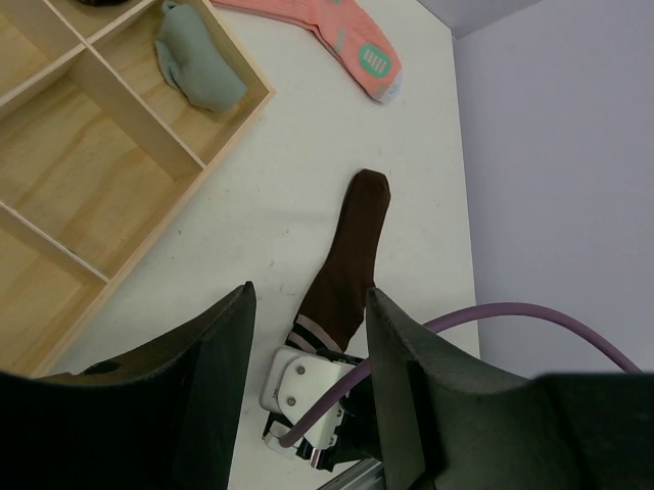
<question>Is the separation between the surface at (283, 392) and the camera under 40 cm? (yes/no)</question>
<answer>yes</answer>
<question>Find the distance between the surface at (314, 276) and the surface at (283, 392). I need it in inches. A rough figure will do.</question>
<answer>8 in</answer>
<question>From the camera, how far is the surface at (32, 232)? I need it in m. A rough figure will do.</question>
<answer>0.23 m</answer>
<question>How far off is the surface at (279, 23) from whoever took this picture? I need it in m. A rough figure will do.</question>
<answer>0.45 m</answer>
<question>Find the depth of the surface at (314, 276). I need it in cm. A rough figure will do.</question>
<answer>46 cm</answer>
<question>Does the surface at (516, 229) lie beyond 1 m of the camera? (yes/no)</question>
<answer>no</answer>
